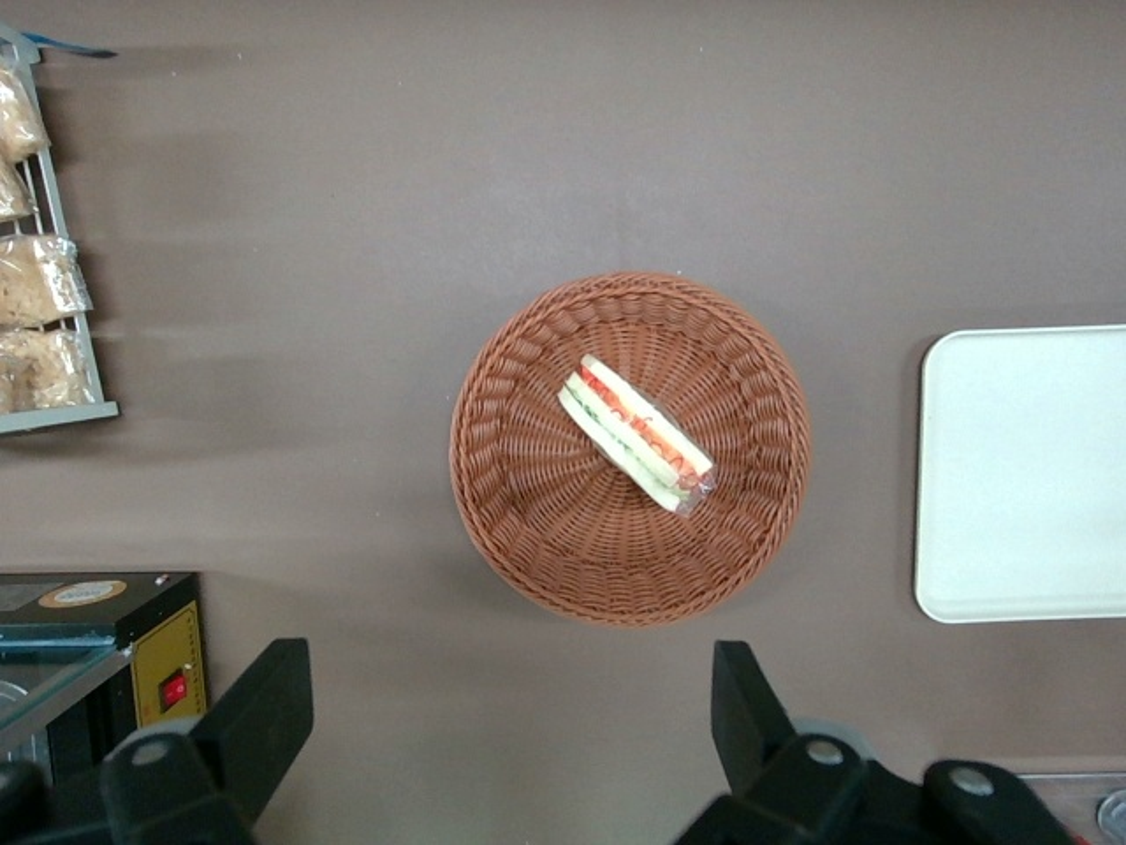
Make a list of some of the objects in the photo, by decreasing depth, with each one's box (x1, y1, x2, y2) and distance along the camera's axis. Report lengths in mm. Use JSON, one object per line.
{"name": "white tray", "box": [915, 326, 1126, 623], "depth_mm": 616}
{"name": "brown wicker basket", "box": [450, 273, 809, 627], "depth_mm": 606}
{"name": "gray metal rack", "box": [0, 23, 120, 435], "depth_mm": 574}
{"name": "packaged bread", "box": [0, 329, 95, 408], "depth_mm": 572}
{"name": "packaged bread", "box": [0, 356, 32, 415], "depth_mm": 562}
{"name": "packaged bread", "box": [0, 234, 91, 329], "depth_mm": 558}
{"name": "wrapped sandwich", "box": [558, 356, 714, 516], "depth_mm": 514}

